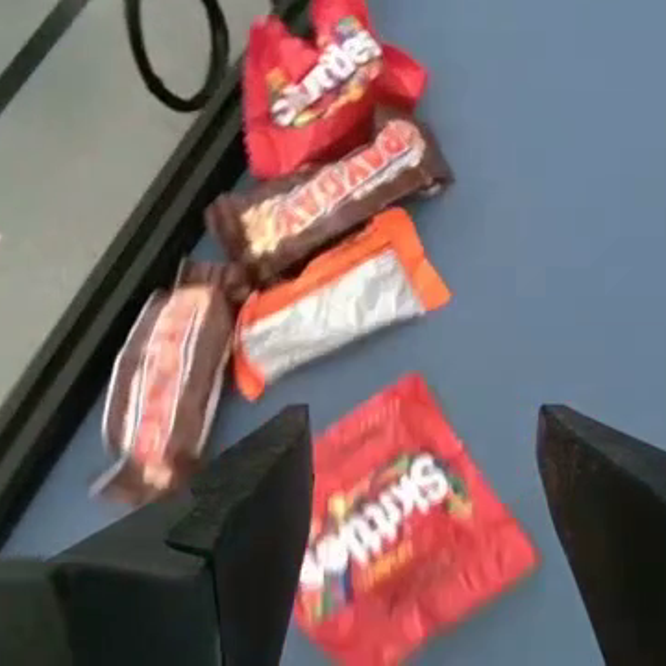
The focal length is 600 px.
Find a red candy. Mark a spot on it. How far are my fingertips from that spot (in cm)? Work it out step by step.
Where the fingertips would meet: pixel (428, 443), depth ≈ 11.0 cm
Red candy: pixel (419, 548), depth ≈ 18.5 cm
Ahead = object depth - fingertip depth = 18.5 - 11.0 = 7.5 cm
Right of the fingertips ≈ 0.4 cm
Down from the fingertips ≈ 4.6 cm
Straight-line distance = √(ahead² + right² + down²) = √(7.5² + 0.4² + 4.6²) = 8.8 cm
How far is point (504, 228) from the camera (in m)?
0.23
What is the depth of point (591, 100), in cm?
23.7
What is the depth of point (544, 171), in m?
0.23
